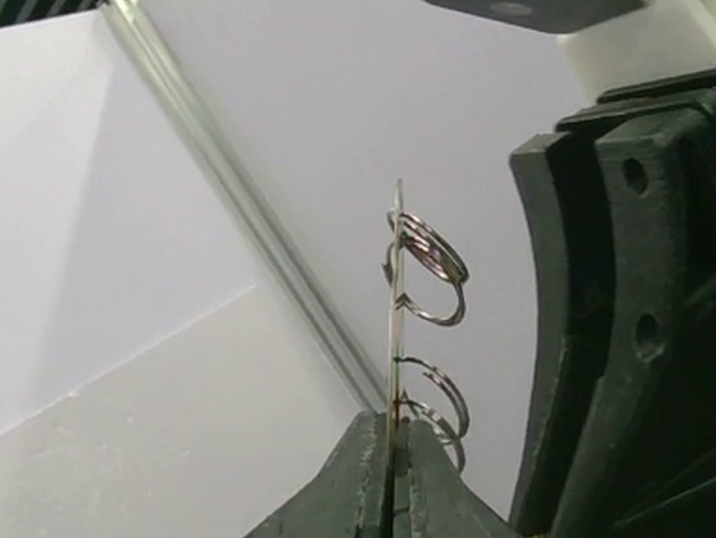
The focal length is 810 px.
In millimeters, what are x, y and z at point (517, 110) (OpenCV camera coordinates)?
(148, -145, 752)

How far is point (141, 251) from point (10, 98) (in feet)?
0.650

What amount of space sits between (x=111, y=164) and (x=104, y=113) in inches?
2.43

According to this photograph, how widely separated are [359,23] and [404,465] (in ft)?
2.462

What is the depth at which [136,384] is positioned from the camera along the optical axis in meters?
0.811

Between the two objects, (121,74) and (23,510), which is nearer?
(23,510)

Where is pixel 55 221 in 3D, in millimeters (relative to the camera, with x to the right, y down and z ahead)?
(-300, -46, 832)

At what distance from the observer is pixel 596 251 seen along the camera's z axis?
0.637 ft

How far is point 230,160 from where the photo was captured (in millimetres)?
965

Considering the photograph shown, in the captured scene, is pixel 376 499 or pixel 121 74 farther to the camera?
pixel 121 74

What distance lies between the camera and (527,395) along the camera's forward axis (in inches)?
33.89

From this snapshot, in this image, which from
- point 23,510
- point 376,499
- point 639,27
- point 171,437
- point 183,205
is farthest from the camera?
point 183,205

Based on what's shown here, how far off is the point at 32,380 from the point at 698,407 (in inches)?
27.48

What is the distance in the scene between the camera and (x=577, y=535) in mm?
170

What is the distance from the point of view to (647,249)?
6.31 inches

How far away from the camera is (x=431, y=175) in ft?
2.725

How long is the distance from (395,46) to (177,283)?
33.6 cm

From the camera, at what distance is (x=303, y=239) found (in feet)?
3.151

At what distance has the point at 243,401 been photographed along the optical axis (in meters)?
0.877

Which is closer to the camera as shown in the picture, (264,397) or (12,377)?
(12,377)

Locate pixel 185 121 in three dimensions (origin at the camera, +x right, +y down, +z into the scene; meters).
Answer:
(-0.196, -0.167, 0.959)

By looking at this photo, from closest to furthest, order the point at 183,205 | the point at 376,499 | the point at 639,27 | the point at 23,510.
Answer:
the point at 376,499 → the point at 639,27 → the point at 23,510 → the point at 183,205

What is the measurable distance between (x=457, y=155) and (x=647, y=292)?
654mm
